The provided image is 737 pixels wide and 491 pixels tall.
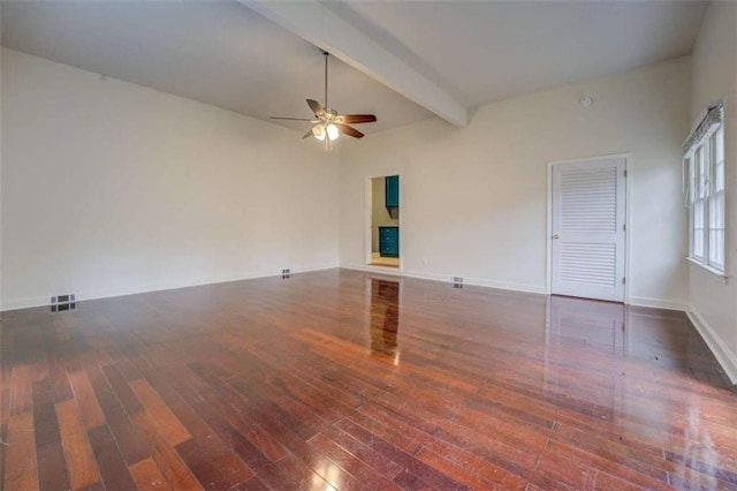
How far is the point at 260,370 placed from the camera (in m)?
2.55

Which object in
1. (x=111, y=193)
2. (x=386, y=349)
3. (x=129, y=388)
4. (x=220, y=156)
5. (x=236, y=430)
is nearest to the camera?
(x=236, y=430)

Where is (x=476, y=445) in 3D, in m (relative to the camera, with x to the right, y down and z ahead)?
(0.55, 1.02, 1.69)

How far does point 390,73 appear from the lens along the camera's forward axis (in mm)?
4145

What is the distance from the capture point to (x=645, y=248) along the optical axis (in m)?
4.45

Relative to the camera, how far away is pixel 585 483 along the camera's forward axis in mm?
1430

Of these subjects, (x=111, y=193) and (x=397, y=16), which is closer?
(x=397, y=16)

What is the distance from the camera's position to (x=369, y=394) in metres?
2.19

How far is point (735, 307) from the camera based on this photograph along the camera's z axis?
2.48m

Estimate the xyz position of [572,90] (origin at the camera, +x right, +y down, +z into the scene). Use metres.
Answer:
(3.03, -2.29, 4.91)

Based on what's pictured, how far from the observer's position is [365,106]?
5922 millimetres

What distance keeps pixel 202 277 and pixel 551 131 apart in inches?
251

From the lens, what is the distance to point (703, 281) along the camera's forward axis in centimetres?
348

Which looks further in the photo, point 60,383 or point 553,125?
point 553,125

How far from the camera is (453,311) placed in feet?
13.9

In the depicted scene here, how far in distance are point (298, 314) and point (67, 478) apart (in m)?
2.71

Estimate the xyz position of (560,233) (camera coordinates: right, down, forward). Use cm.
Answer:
(296, -19, 512)

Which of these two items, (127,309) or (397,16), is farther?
(127,309)

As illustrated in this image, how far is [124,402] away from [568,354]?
11.0 ft

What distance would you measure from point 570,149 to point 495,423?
15.1ft

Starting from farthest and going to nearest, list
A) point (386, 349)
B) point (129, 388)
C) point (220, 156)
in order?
point (220, 156)
point (386, 349)
point (129, 388)

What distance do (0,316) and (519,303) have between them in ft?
21.5

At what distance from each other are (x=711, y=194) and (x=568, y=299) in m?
2.19
